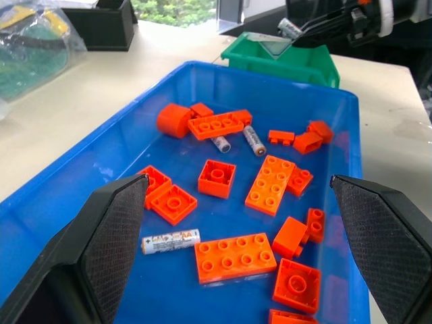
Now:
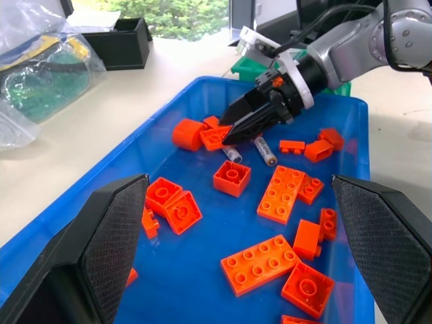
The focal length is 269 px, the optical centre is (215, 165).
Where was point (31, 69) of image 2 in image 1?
[2, 42]
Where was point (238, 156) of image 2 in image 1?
[227, 144]
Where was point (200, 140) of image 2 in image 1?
[187, 127]
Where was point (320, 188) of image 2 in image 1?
[309, 180]
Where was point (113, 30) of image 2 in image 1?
[95, 7]
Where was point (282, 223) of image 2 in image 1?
[271, 215]
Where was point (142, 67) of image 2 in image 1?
[126, 50]
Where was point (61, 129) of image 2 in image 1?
[35, 110]
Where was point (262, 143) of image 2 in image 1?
[251, 132]
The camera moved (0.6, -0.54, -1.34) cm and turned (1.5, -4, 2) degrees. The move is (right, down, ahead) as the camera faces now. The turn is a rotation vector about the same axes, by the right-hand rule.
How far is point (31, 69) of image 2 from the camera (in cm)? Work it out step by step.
Same point in image 1: (2, 42)
Lens distortion: small
With the camera's turn undone = (2, 42) rotated by (-1.5, 4, -2) degrees = (29, 63)
Disparity in y = 63 - 69 = -6 px, too small to triangulate
Depth ≈ 39.9 cm
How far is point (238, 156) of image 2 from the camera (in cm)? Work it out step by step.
Same point in image 1: (227, 144)
Lens distortion: small
With the camera's turn undone = (227, 144) rotated by (-1.5, 4, -2) degrees = (245, 150)
Disparity in x = 245 - 238 = 7 px, too small to triangulate
Depth ≈ 30.7 cm
